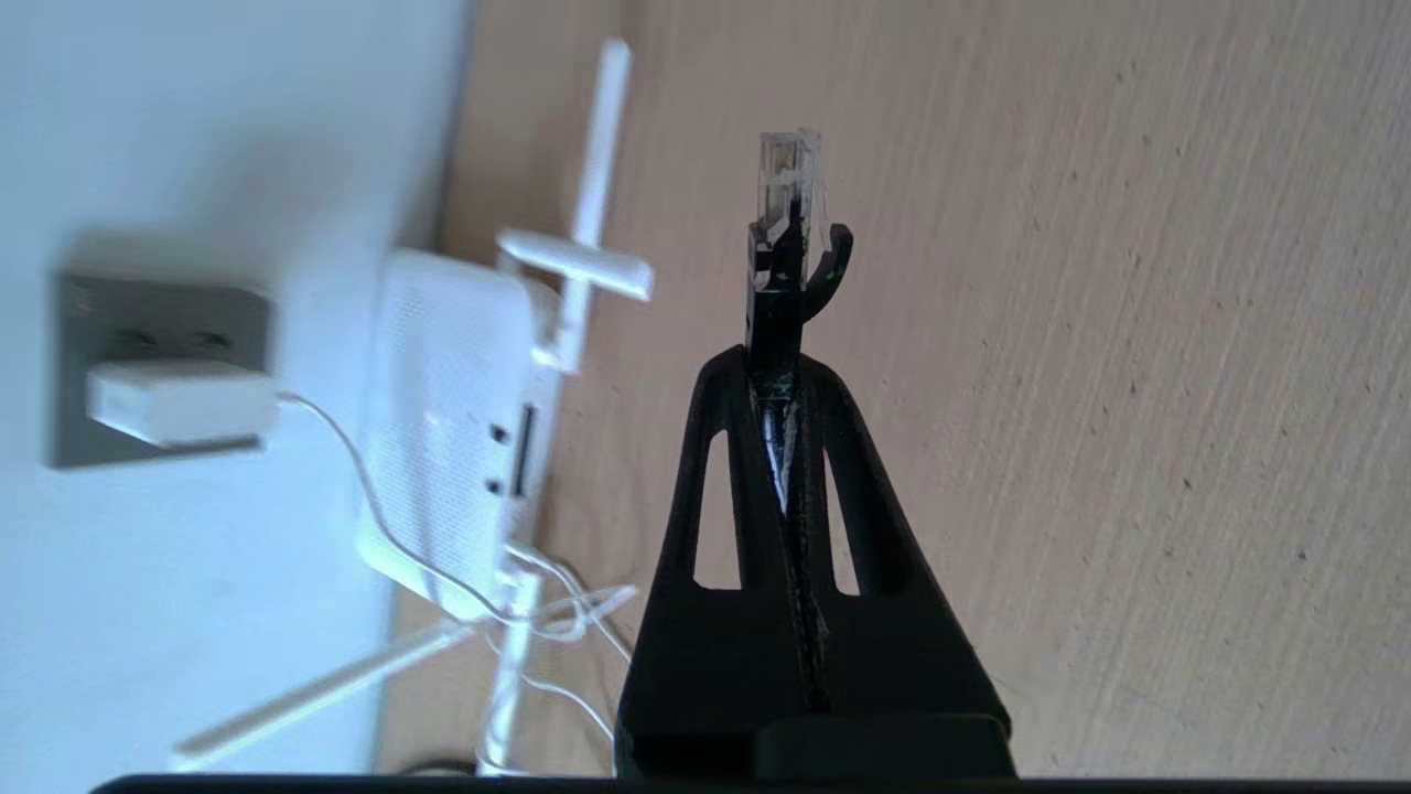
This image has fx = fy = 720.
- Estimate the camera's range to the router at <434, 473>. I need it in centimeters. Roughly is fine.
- 41 cm
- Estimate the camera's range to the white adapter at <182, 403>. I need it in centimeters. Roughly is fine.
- 31 cm
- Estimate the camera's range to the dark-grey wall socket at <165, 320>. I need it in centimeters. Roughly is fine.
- 32 cm
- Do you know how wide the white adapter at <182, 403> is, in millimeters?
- 39 mm
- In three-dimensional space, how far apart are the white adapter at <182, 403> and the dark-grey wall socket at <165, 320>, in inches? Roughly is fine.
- 2 in
